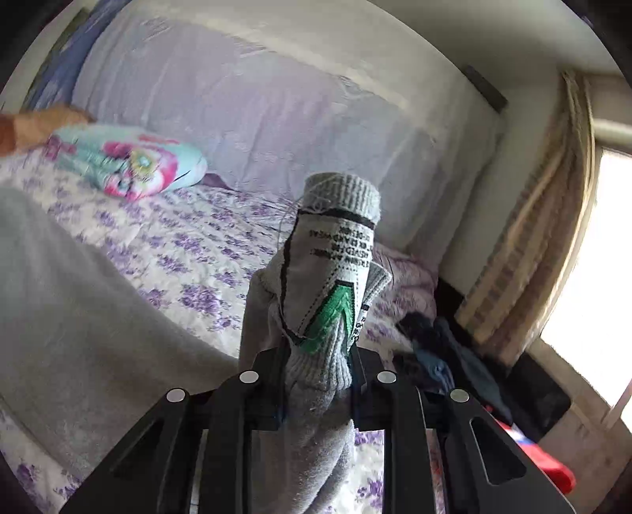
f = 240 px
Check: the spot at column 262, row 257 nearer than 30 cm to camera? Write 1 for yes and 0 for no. 0
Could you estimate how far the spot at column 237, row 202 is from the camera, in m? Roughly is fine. 0.75 m, roughly.
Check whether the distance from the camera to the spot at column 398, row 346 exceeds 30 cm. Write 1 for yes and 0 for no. 1
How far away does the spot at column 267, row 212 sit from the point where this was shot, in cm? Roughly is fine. 76 cm, roughly.
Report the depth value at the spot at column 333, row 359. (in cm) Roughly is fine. Approximately 8 cm.
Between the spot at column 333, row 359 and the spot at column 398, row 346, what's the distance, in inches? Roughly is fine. My estimate is 19 in.
